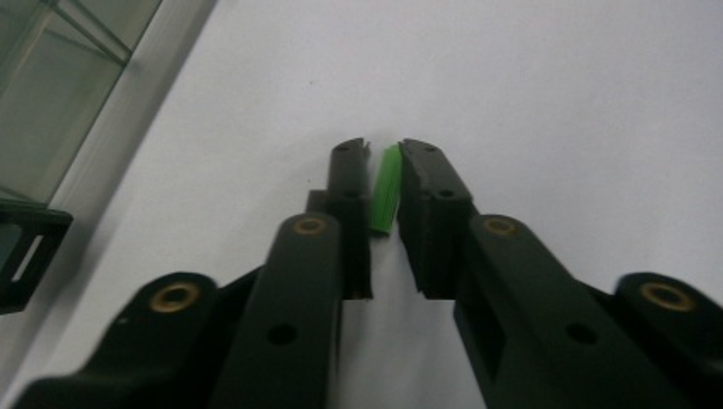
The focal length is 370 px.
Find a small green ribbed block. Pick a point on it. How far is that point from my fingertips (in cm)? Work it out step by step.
Where the fingertips would meet: pixel (377, 188), depth ≈ 10.8 cm
Small green ribbed block: pixel (384, 200), depth ≈ 10.0 cm
Forward = object depth − fingertip depth = 10.0 − 10.8 = -0.8 cm
Right of the fingertips ≈ 0.1 cm
Down from the fingertips ≈ 0.3 cm
Straight-line distance = √(forward² + right² + down²) = √((-0.8)² + 0.1² + 0.3²) = 0.9 cm
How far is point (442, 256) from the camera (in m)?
0.08
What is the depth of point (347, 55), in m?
0.11
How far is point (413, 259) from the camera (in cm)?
9.2
